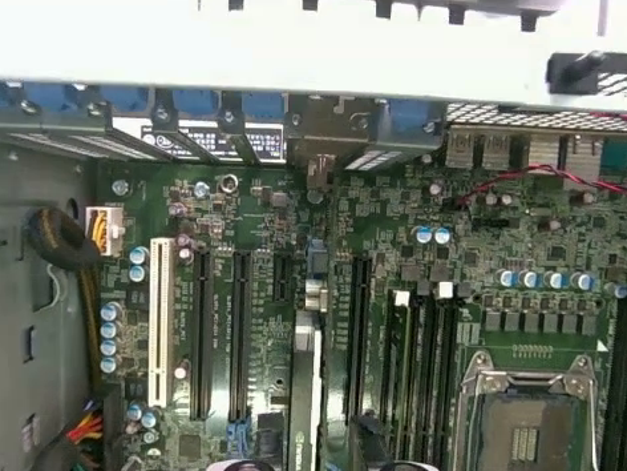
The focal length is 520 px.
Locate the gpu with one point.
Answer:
[306, 434]

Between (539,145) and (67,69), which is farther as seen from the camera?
(539,145)

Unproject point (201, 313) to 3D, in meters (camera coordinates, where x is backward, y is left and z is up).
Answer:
(-0.268, 0.058, -0.041)

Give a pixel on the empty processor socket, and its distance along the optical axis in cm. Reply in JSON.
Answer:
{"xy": [529, 426], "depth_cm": 28.1}

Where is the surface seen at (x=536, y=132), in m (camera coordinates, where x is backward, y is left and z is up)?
(-0.245, -0.101, 0.047)

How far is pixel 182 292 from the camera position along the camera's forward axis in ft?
0.88

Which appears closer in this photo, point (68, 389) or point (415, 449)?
point (68, 389)

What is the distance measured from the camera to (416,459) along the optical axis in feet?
0.91

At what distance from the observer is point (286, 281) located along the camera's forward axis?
0.27 m

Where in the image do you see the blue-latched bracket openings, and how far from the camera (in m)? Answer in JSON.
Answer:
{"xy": [202, 109], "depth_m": 0.153}

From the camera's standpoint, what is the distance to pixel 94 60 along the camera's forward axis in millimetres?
117

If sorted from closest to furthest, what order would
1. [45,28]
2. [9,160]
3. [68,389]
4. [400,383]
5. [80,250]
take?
[45,28], [9,160], [80,250], [68,389], [400,383]

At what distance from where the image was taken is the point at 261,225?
0.27 m

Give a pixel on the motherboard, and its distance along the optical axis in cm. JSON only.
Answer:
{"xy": [508, 286], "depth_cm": 27.8}

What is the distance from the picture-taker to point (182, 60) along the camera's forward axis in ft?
0.39

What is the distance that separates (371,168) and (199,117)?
0.11m

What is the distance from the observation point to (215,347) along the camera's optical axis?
0.27 metres

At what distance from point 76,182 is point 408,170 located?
0.17 m

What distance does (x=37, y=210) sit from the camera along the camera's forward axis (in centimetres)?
21.4

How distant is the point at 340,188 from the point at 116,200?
116 millimetres

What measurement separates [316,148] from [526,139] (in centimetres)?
12.2
